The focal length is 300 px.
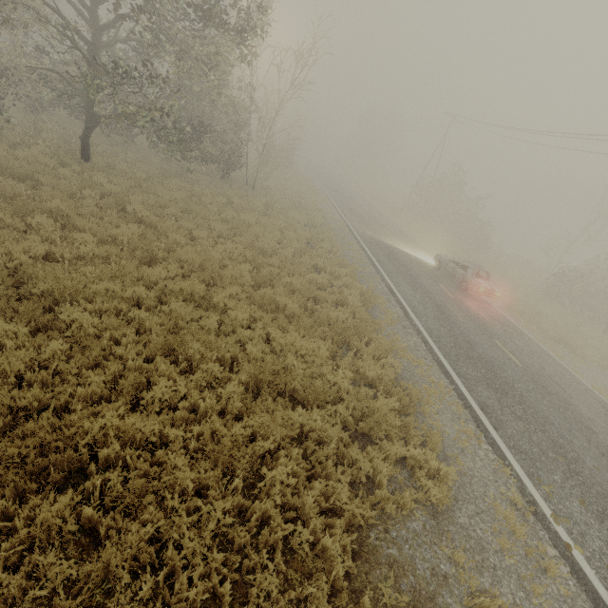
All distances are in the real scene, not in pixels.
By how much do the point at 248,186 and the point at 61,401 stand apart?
1904cm

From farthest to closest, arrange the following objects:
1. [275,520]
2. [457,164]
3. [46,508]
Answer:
[457,164]
[275,520]
[46,508]

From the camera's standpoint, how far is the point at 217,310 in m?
7.69

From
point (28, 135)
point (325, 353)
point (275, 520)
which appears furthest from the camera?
point (28, 135)

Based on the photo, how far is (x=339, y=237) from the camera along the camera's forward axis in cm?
1856

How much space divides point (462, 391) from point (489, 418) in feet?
2.94

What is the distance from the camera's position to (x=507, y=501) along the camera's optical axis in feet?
19.3

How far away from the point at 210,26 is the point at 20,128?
11116 millimetres

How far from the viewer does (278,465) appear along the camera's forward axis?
171 inches

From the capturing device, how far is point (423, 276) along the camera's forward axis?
16.5 metres

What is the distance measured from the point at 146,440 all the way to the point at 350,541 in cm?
342

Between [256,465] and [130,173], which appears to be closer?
[256,465]

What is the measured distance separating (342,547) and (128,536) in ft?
8.97

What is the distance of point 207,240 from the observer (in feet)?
37.2

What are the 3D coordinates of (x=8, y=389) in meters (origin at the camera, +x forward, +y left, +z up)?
(4.22, 4.11, -1.18)

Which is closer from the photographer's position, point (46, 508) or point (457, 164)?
point (46, 508)

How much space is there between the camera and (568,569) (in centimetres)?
507

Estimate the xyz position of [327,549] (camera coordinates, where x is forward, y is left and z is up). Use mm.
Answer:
(4117, -315, -3326)

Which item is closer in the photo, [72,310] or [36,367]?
[36,367]

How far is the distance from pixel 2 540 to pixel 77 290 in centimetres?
449

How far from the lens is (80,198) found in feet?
35.3
